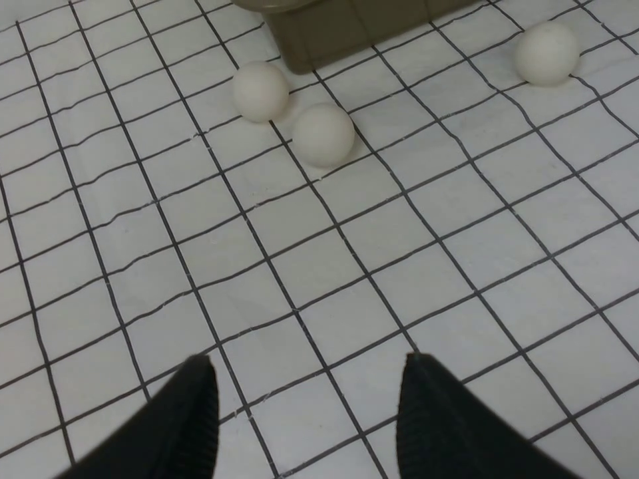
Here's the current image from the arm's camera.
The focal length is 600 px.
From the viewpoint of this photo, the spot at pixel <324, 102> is 43.1 centimeters away.
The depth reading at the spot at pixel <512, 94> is 41.8 centimeters.
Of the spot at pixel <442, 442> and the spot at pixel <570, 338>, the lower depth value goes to the spot at pixel <442, 442>.
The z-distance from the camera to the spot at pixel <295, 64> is 43.6 centimeters.
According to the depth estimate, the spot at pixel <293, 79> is 44.5 centimeters from the camera.
